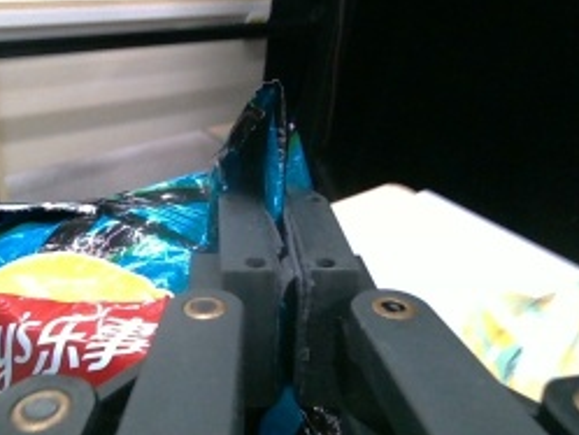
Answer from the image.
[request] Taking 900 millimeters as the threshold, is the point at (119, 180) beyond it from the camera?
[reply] Yes
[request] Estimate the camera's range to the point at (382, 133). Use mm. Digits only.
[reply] 1770
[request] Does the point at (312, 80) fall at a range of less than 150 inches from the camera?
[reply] Yes
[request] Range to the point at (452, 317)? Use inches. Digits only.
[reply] 20.7
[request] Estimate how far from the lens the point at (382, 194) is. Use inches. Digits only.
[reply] 28.6
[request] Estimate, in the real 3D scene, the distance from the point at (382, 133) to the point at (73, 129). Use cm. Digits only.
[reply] 102.7
